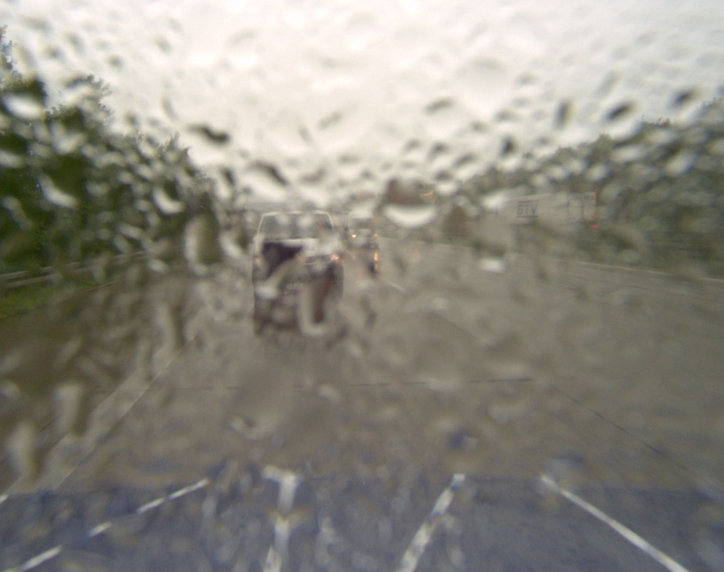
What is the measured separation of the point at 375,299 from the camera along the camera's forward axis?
10.8m

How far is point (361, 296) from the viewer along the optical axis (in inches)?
444

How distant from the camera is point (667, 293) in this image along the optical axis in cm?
1153

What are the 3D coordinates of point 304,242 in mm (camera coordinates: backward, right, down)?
(-10543, -1320, -965)

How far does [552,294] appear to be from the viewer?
37.4 feet

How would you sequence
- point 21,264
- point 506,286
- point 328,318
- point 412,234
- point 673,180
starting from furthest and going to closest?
point 673,180, point 412,234, point 21,264, point 506,286, point 328,318

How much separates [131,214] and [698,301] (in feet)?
83.3

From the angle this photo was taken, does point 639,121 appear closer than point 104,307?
No

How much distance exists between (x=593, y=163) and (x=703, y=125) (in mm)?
16677

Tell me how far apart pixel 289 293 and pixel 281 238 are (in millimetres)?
2253

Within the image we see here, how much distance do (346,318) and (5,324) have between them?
611cm

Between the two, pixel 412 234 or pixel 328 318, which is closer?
pixel 328 318

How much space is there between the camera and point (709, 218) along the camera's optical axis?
46565 mm

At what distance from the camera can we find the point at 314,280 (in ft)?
33.7

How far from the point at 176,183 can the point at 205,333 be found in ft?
108

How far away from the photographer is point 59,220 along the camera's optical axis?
1808 cm

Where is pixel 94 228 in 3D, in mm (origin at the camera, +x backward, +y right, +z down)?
(-21076, -12584, -2631)

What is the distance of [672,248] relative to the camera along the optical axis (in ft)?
52.5

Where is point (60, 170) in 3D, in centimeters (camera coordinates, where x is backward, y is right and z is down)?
(-1969, -1353, -508)

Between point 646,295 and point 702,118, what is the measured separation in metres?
53.3

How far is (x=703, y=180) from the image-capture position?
49.9 meters

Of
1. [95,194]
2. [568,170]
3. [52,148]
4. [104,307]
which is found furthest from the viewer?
[568,170]

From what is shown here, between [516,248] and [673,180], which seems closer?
[516,248]
